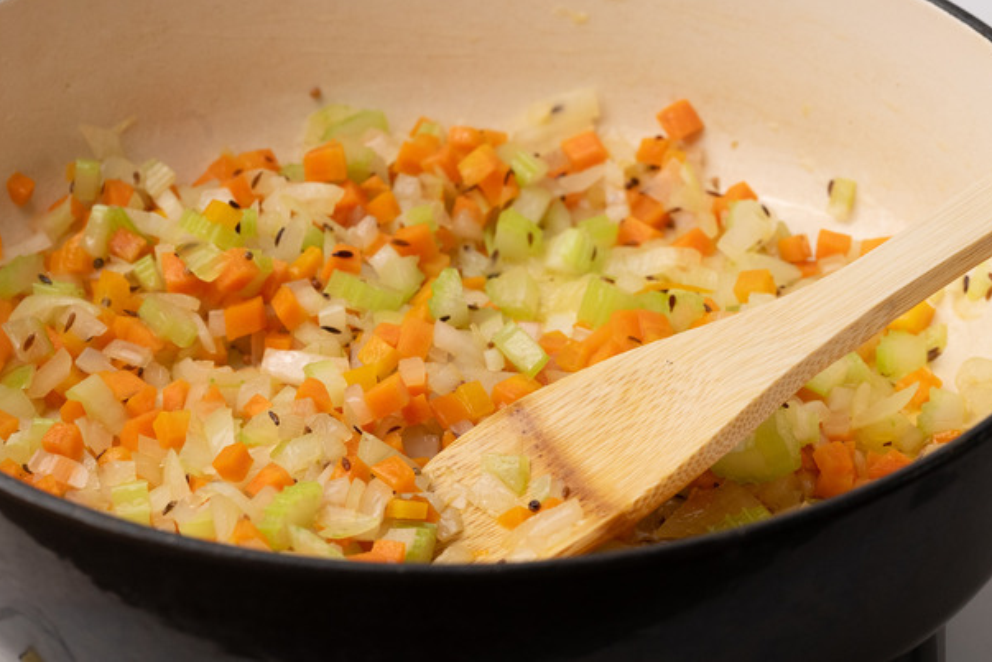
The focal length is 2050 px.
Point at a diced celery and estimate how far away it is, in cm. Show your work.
Pixel: (762, 455)
Opposite edges: (716, 473), (795, 440)
Size in pixels = √((795 - 716)² + (473 - 440)²) = 86 px
True size ≈ 1.8 cm
Depth = focal length × true size / size in pixels = 2050 × 1.8 / 86 = 42.9 cm
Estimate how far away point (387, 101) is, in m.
0.534
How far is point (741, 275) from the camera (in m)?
0.489
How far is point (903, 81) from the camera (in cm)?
49.4
